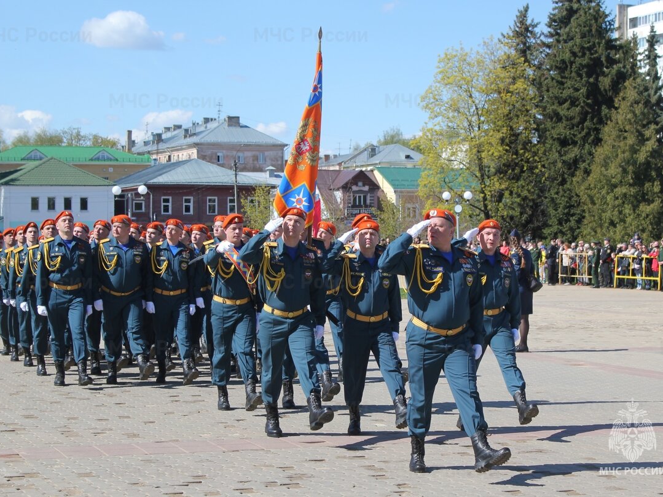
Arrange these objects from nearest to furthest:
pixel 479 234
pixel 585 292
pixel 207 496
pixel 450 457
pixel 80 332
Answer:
pixel 207 496 < pixel 450 457 < pixel 479 234 < pixel 80 332 < pixel 585 292

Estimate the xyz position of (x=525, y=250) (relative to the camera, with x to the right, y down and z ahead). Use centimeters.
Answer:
(274, 3, 1402)

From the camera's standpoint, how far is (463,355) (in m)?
7.56

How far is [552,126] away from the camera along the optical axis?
177 ft

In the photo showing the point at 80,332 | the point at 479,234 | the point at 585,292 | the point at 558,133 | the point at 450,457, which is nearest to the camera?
the point at 450,457

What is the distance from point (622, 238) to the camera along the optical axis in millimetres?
47243

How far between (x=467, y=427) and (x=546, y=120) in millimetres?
49215

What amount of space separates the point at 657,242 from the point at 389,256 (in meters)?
30.3

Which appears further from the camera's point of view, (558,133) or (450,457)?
(558,133)

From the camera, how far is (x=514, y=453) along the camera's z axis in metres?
8.22

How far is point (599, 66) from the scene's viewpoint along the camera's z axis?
52617 millimetres

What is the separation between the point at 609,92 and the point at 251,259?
46678mm

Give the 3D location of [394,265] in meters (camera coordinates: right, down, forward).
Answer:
(0.47, 0.12, 7.46)

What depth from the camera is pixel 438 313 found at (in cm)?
754

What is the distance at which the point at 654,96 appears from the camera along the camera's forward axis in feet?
179

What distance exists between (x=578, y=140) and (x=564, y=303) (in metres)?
25.9

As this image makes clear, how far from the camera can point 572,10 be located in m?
57.0

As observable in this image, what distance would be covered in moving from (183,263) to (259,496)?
613cm

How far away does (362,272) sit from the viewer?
30.9 feet

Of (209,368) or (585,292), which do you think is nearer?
(209,368)

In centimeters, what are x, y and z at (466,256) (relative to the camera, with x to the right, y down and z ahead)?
(105, 6, 775)

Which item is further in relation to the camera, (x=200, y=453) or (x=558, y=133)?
(x=558, y=133)

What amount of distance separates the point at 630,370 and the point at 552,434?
5.29 m
